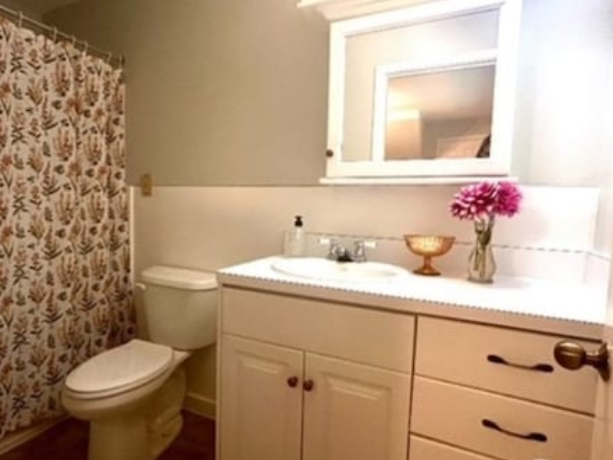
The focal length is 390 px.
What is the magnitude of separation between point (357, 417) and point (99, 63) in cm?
193

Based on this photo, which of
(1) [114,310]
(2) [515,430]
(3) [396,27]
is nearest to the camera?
(2) [515,430]

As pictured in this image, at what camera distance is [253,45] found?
1.68 m

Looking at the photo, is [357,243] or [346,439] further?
[357,243]

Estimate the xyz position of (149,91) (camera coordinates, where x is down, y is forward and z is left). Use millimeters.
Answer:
(-735, 1946, 832)

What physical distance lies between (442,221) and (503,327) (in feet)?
1.83

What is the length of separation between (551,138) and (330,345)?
3.06ft

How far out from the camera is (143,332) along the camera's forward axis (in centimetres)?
209

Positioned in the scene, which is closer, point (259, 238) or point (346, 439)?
point (346, 439)

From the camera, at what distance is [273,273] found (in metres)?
1.27

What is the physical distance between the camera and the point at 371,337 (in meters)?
1.08

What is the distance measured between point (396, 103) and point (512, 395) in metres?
0.98

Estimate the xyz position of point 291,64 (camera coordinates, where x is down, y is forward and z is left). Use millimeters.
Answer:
(-697, 1623, 71)

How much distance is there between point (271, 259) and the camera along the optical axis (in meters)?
1.57

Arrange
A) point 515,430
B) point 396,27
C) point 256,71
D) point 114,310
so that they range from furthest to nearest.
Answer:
1. point 114,310
2. point 256,71
3. point 396,27
4. point 515,430

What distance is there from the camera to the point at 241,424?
1.28m

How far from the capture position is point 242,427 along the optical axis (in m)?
1.28

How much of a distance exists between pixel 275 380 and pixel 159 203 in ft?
3.92

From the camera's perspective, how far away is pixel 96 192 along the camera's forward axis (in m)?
1.87

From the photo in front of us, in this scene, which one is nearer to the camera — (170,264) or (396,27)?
(396,27)

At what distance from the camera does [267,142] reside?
170cm

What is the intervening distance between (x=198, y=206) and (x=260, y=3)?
0.96 meters

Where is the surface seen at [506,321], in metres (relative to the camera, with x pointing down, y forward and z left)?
(0.20, 0.94, -0.43)
